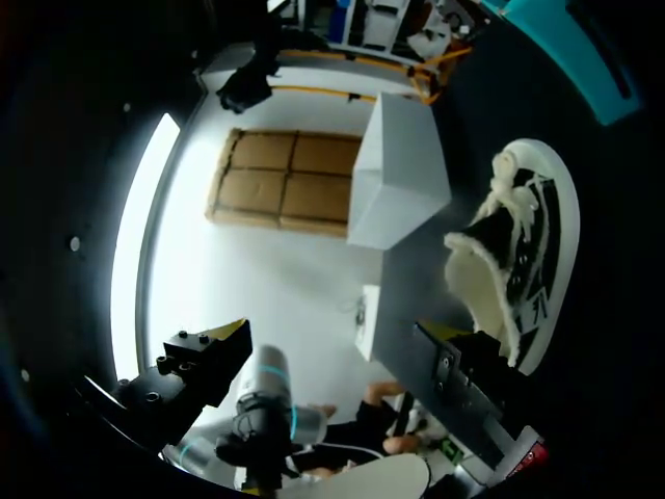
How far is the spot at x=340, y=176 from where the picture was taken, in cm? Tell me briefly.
The z-distance from the camera to the spot at x=340, y=176 is 152.5 cm.
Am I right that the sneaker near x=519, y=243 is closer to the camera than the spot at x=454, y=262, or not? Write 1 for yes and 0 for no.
1
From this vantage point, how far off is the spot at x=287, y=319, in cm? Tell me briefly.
From where the picture was taken, the spot at x=287, y=319 is about 151.0 cm away.
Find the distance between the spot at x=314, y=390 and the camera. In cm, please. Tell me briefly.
Relative to the camera, the spot at x=314, y=390 sits at a depth of 142.9 cm.
